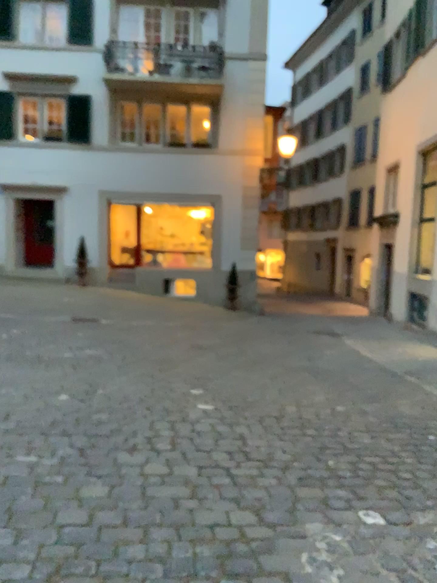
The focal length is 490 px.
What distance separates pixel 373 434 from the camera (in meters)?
3.95

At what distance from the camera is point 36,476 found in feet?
8.85

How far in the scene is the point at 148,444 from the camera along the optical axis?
331 centimetres

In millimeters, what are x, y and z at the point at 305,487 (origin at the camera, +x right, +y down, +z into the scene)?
(511, 1182, 2859)

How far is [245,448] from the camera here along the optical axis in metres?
3.40

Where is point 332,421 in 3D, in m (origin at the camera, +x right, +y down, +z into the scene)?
(0.99, 1.18, 4.22)

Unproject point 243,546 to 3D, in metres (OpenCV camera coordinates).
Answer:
(0.12, 1.18, 2.20)

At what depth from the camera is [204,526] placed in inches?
92.2

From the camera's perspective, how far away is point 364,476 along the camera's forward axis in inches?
123

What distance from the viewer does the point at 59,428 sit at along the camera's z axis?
11.3 ft

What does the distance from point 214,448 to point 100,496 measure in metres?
1.00

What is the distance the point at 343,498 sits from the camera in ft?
9.08

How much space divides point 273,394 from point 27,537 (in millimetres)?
3068

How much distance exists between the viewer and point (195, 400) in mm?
4430

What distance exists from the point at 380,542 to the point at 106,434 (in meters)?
1.88
